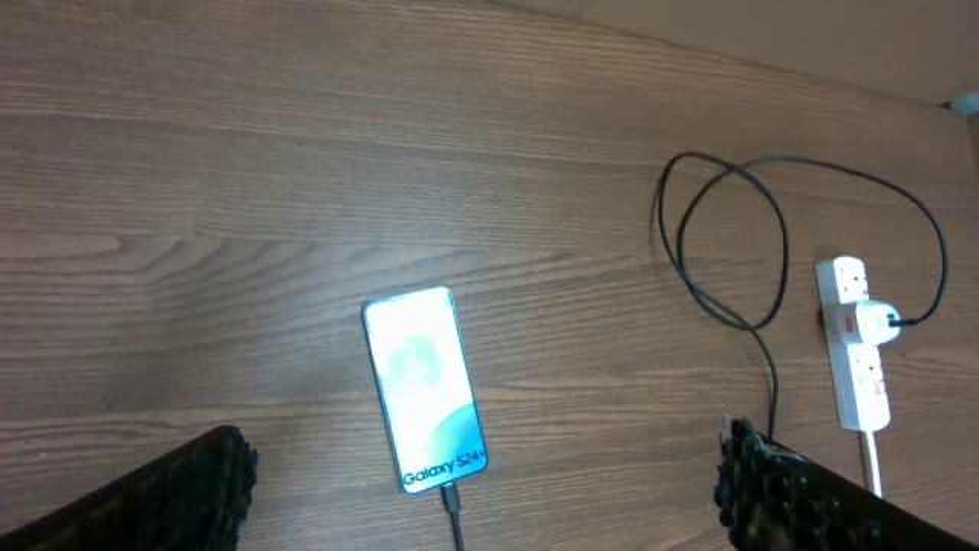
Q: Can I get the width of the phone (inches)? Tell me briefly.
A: The phone has a width of 3.0 in.
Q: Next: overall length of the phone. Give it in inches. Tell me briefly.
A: Tip to tip, the phone measures about 6.2 in.
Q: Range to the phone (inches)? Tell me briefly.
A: Seen from the camera, the phone lies at a depth of 16.2 in.
